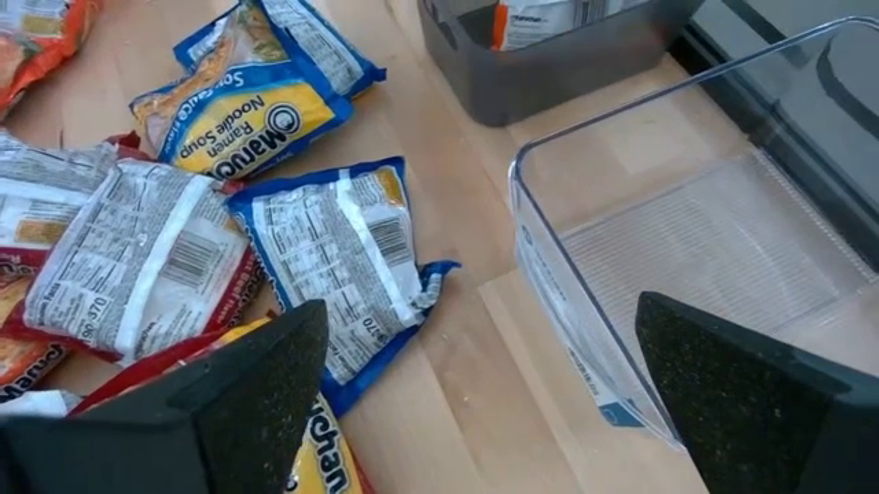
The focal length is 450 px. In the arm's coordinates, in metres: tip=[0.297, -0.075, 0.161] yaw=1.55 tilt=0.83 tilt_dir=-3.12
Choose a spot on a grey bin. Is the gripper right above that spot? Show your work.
Grey bin: pixel (550, 62)
Spot straight below the gripper: (469, 406)
Error right in the image ~ 0.062 m
Error up in the image ~ 0.215 m
Image right, in the arm's axes = (cos(yaw), sin(yaw)) = (cos(1.55), sin(1.55)) = (0.021, 1.000)
Image up, in the arm's axes = (-sin(yaw), cos(yaw)) = (-1.000, 0.021)
Move = error right * image right + error up * image up = 0.062 * (0.021, 1.000) + 0.215 * (-1.000, 0.021) = (-0.214, 0.067) m
New position = tip + move = (0.297, -0.075) + (-0.214, 0.067) = (0.083, -0.008) m
Distance to move = sqrt((-0.214)**2 + 0.067**2) = 0.224 m
Lined up (within 0.02 m)? 0.224 >= 0.02, so no
